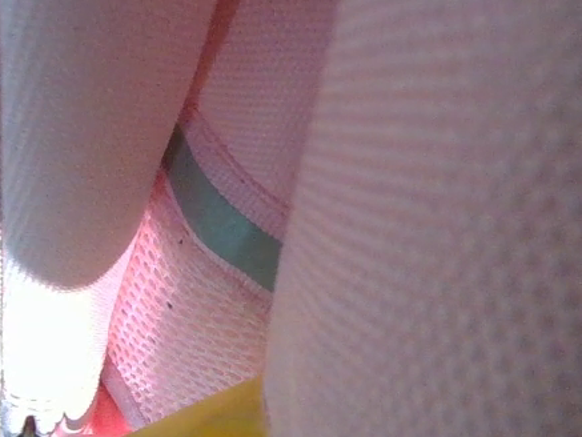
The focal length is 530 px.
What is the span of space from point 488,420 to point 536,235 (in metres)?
0.018

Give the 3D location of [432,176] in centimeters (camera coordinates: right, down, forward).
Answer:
(1.4, -0.4, 5.1)

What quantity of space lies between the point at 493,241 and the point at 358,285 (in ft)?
0.052

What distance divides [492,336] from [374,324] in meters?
0.012

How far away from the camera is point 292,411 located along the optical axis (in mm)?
66

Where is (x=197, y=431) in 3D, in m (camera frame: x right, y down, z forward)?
(-0.012, 0.028, 0.071)

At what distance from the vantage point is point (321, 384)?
0.203 ft

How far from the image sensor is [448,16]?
49mm

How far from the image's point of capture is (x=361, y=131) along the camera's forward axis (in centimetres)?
5.8

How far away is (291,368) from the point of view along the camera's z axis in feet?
0.220

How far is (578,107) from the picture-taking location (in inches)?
1.73

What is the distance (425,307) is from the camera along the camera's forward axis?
0.172 ft

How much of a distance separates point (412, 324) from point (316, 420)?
18 millimetres

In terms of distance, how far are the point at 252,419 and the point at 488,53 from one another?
0.054 metres

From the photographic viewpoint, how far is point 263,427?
0.227 ft

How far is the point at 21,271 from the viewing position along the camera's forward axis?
11.3 centimetres

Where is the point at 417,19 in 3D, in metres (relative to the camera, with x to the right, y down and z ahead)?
(0.012, -0.020, 0.051)
